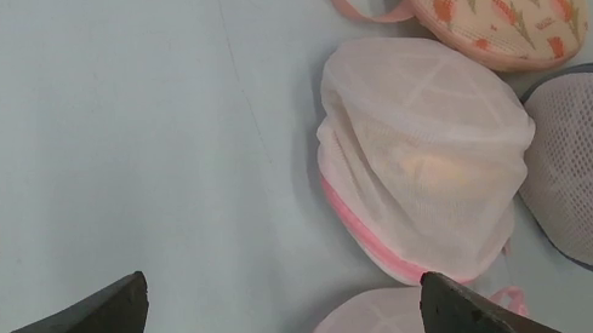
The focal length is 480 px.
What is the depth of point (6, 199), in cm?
33.0
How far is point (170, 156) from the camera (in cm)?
35.8
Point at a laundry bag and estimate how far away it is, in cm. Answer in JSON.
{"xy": [423, 133], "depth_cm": 30.8}
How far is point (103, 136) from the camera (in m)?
0.351
